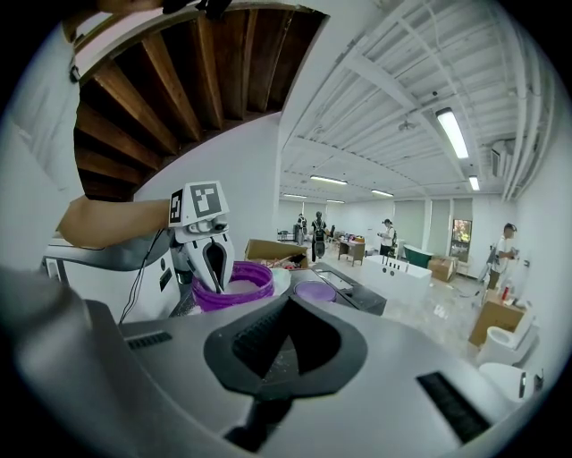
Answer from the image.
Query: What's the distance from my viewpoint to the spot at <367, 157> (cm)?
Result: The depth is 261.0cm.
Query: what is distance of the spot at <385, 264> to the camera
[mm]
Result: It's 2490mm away.
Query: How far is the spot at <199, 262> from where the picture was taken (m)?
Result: Around 0.194m.
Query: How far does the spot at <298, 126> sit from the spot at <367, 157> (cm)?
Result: About 200.1cm apart.
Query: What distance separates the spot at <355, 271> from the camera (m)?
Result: Estimated at 3.663m.
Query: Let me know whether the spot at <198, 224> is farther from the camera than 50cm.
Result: no
